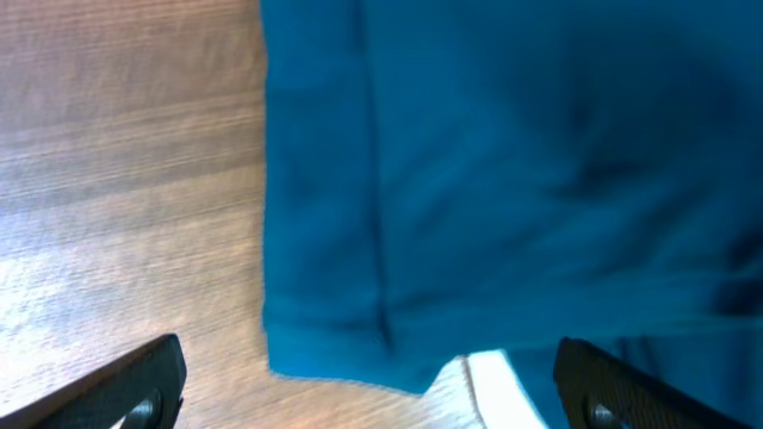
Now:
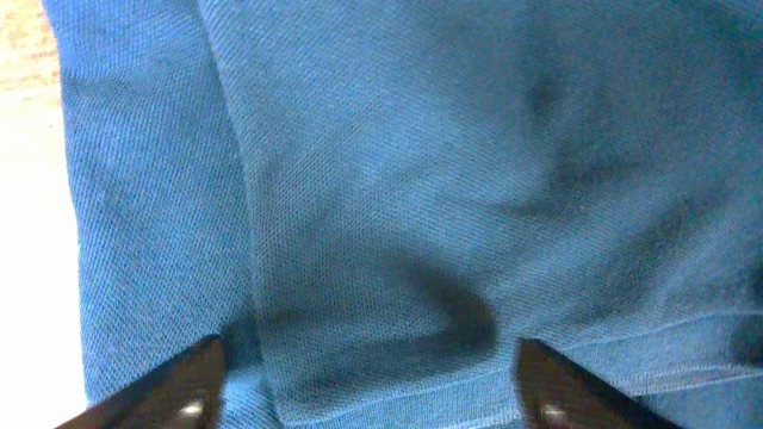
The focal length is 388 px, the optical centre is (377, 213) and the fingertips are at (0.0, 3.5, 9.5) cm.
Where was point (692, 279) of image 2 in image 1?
[683, 249]
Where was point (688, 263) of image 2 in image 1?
[682, 237]
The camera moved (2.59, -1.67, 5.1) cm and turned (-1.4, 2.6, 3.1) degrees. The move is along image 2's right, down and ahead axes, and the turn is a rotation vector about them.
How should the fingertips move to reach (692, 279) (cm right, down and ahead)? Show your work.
Same point in image 1: (683, 249)
Lens distortion: small
Corrected for the turn = (683, 249) rotated by (1.4, -2.6, -3.1) degrees = (656, 223)
Shift in y = 223 - 279 = -56 px
Pixels from centre = 223 - 213 = 10 px
Depth = (focal length × move down - pixels from centre × move ahead) / shift = (388 × (-1.67) - 10 × 5.1) / (-56) = (-647.96 - 51) / (-56) = -698.96 / (-56) = 12.5 cm
Right of the camera ≈ 10.3 cm
Down from the camera ≈ 2.2 cm
From the fingertips = (right, down, depth) - fingertips = (10.3, 2.2, 12.5) - (0.0, 3.5, 9.5) = (10.3, -1.3, 3.0) cm
If I closed now, would that point be between the fingertips? no
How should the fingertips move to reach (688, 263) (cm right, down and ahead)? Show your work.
Same point in image 1: (682, 237)
Lens distortion: small
Corrected for the turn = (682, 237) rotated by (1.4, -2.6, -3.1) degrees = (655, 211)
Shift in y = 211 - 263 = -52 px
Pixels from centre = 211 - 213 = -2 px
Depth = (focal length × move down - pixels from centre × move ahead) / shift = (388 × (-1.67) - (-2) × 5.1) / (-52) = (-647.96 - (-10.2)) / (-52) = -637.76 / (-52) = 12.3 cm
Right of the camera = (x - centre x) × depth / focal length = (688 - 377) × 12.3 / 388 = 9.9 cm
Down from the camera = (y - centre y) × depth / focal length = (263 - 213) × 12.3 / 388 = 1.6 cm
From the fingertips = (right, down, depth) - fingertips = (9.9, 1.6, 12.3) - (0.0, 3.5, 9.5) = (9.9, -1.9, 2.8) cm
If I closed now, would that point be between the fingertips? no
